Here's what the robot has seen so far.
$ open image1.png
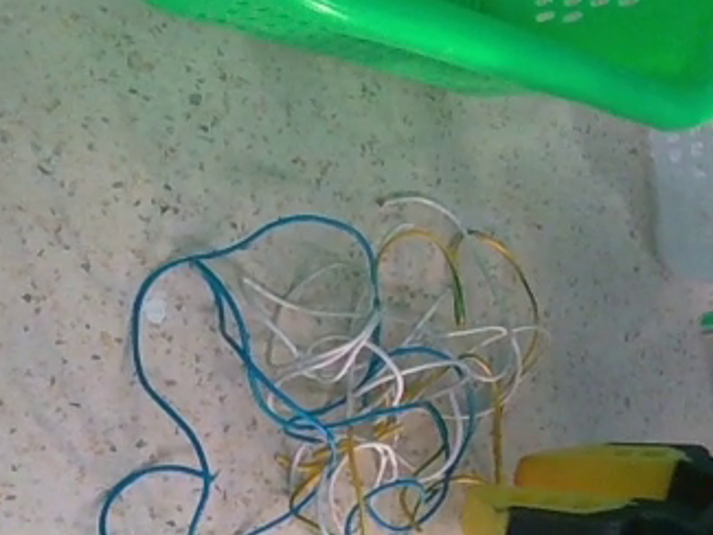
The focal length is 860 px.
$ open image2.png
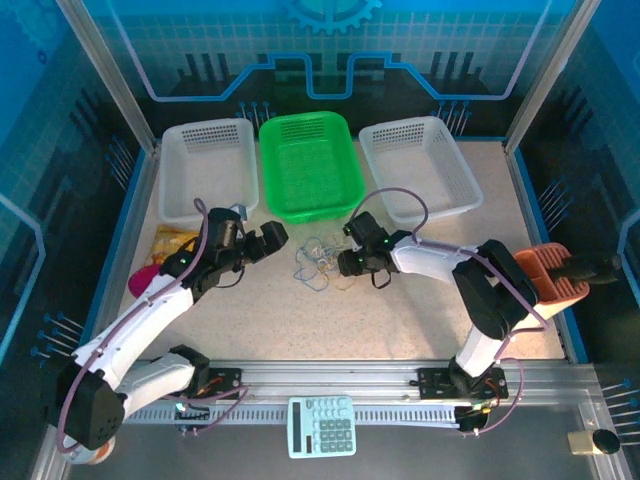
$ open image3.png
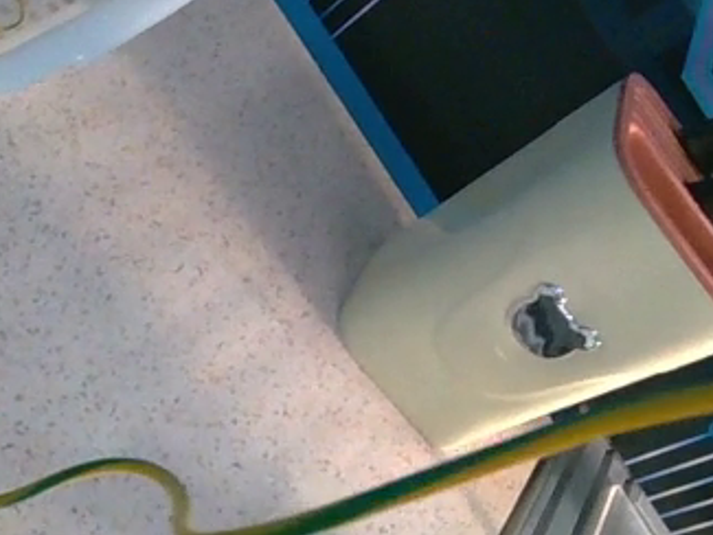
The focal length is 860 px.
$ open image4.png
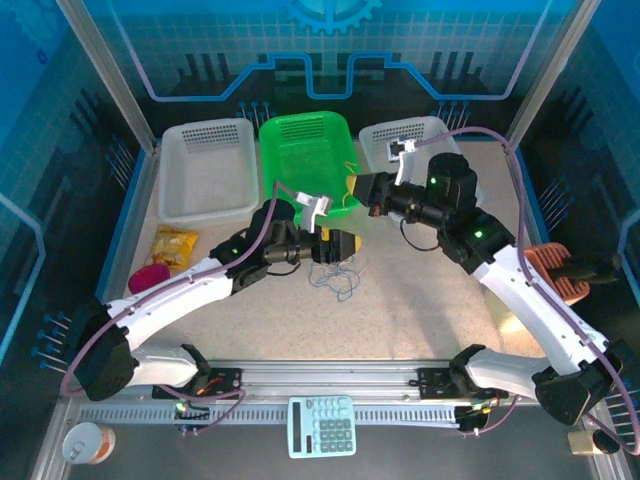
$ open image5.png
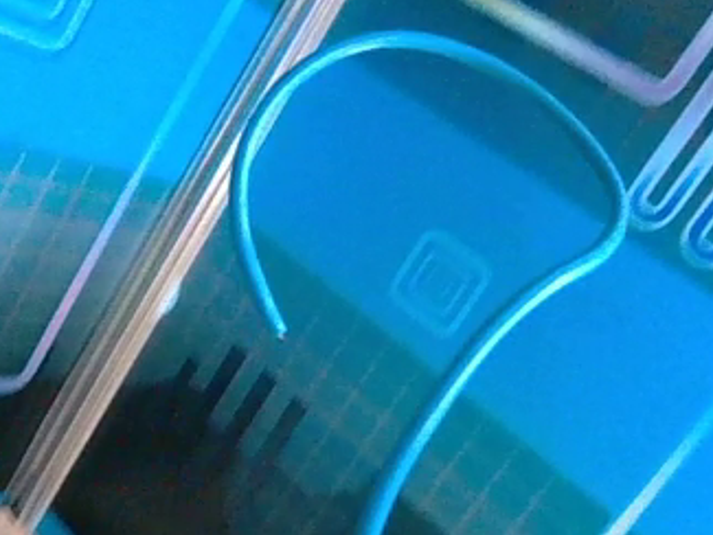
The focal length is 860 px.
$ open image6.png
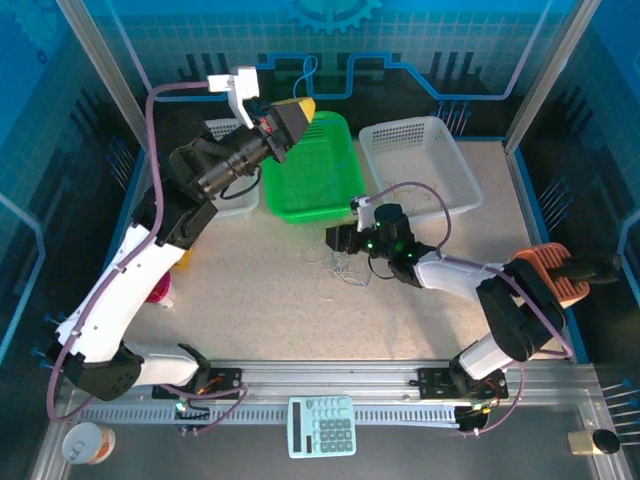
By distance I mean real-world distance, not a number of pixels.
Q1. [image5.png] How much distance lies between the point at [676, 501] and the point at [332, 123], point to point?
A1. 44.8 centimetres or so.

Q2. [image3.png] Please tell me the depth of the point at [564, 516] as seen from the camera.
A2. Maybe 61.2 centimetres.

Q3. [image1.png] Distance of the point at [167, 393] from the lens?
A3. Approximately 26.1 centimetres.

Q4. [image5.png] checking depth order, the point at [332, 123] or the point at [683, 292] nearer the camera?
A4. The point at [683, 292], by the look of it.

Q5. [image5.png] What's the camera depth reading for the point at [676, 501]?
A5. Maybe 67.4 centimetres.

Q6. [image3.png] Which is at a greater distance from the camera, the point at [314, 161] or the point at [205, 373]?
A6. I think the point at [314, 161].

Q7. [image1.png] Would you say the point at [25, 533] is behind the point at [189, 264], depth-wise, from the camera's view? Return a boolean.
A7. False

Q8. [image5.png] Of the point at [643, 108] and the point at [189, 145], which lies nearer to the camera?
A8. That would be the point at [643, 108].

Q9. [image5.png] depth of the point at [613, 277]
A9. Roughly 70.2 centimetres from the viewpoint.

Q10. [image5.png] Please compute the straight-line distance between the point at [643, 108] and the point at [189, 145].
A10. I'd say 41.9 centimetres.

